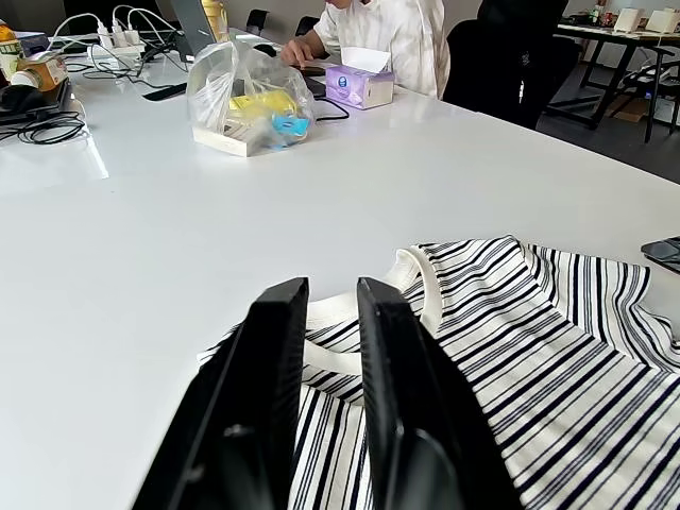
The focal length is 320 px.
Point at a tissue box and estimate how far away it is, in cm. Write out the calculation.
Position in the image: (359, 89)
Edge pixels: (326, 83), (392, 93)
Apparent size = sqrt((392 - 326)**2 + (93 - 83)**2) = 67 px
Actual size ~ 14.6 cm
Distance from the camera = focal length * actual size / apparent size = 320 * 14.6 / 67 = 69.7 cm
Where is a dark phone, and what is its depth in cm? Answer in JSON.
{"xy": [662, 252], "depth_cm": 33.7}
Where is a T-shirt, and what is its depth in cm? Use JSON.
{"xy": [570, 367], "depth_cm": 22.8}
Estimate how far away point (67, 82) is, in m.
0.66
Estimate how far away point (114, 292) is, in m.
0.27
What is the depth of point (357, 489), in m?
0.17
